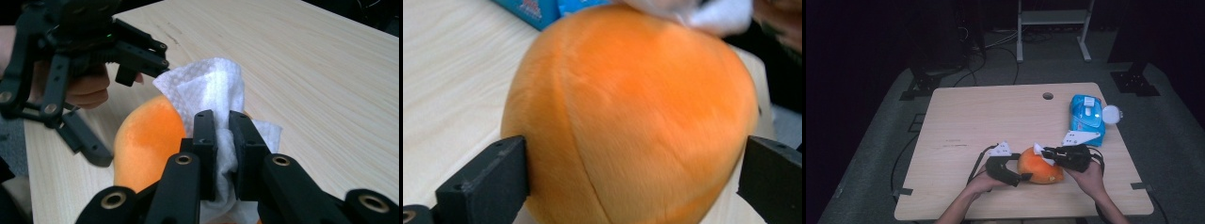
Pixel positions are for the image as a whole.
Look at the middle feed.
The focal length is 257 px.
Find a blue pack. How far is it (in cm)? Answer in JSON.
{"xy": [538, 1], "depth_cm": 26.4}
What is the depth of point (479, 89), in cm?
20.5
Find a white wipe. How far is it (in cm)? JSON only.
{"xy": [692, 2], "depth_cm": 10.0}
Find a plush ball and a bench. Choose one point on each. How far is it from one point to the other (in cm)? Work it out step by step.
Plush ball: pixel (627, 125), depth ≈ 8.3 cm
Bench: pixel (426, 65), depth ≈ 20.8 cm
Gap in the image plane ≈ 16.4 cm
Depth gap = 20.8 - 8.3 = 12.5 cm
Distance = sqrt(gap in the image plane^2 + depth gap^2) = sqrt(16.4^2 + 12.5^2) = 20.6 cm
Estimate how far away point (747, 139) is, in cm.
8.9
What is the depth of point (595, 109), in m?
0.081
